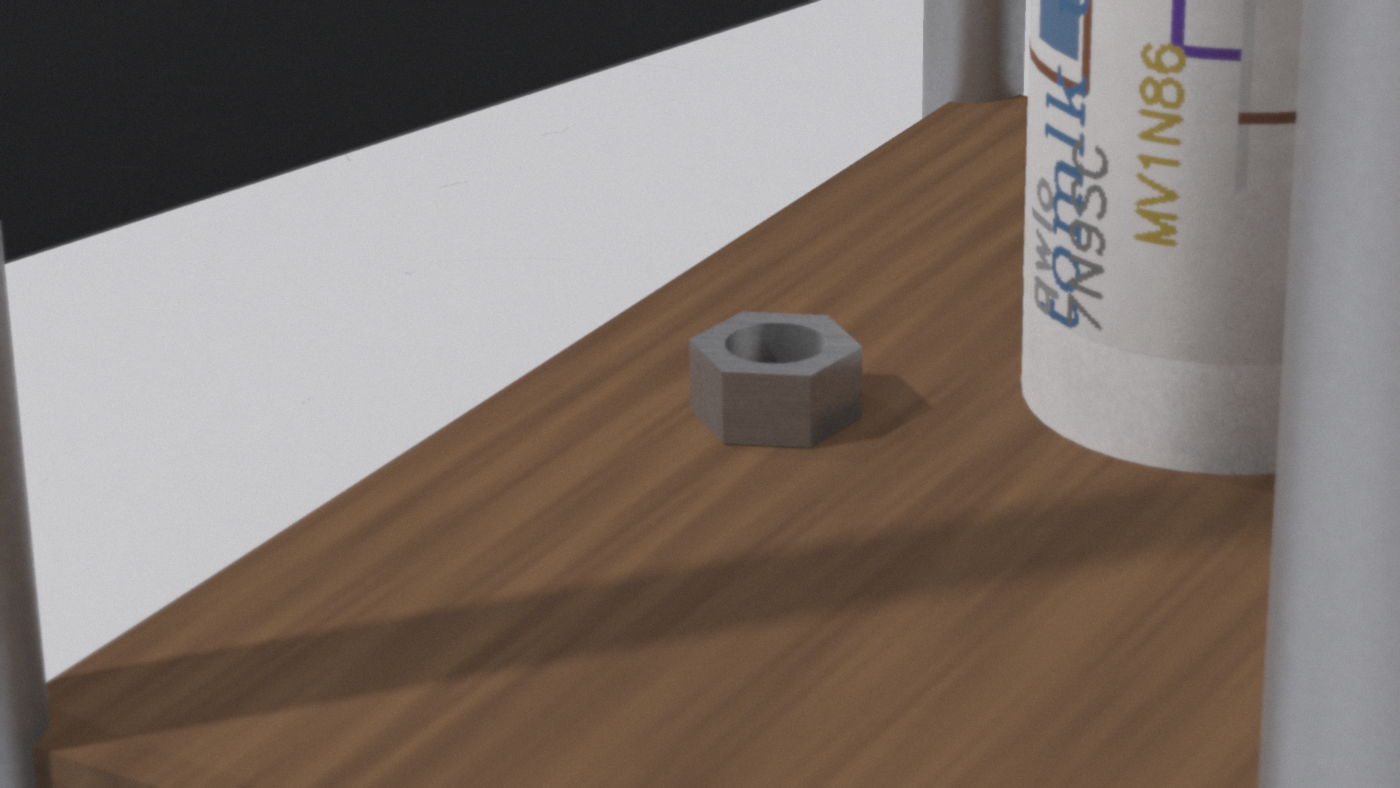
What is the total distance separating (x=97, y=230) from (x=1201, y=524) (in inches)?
98.15

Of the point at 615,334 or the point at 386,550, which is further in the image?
the point at 615,334

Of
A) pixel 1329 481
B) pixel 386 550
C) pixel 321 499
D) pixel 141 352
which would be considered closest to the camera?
pixel 1329 481

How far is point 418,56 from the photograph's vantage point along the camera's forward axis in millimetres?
3239

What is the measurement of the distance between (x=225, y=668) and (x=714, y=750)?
0.191 feet

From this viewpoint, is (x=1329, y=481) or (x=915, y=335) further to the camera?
(x=915, y=335)

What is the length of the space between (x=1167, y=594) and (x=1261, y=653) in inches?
0.67

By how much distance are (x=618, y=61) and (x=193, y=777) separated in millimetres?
2851

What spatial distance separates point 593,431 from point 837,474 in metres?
0.033

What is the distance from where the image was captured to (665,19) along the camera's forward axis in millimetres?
3323

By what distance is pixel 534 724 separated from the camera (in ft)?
1.306

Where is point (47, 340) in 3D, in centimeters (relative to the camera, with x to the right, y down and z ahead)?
(-9.5, -0.8, 53.5)

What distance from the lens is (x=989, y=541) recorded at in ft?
1.433

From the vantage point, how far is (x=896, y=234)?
0.526 metres

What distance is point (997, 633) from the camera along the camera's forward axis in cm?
41.6

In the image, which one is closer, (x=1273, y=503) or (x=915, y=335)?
(x=1273, y=503)

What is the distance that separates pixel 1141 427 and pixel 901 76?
0.191m

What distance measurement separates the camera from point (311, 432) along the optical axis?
0.504m

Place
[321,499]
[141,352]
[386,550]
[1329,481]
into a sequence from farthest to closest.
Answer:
[141,352] → [321,499] → [386,550] → [1329,481]

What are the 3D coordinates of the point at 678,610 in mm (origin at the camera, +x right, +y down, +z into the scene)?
(-2, 25, 422)

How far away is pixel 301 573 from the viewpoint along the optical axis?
43.1 cm

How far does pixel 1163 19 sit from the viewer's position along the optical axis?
16.97 inches

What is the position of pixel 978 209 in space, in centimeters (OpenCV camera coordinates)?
(4.1, -2.7, 53.5)
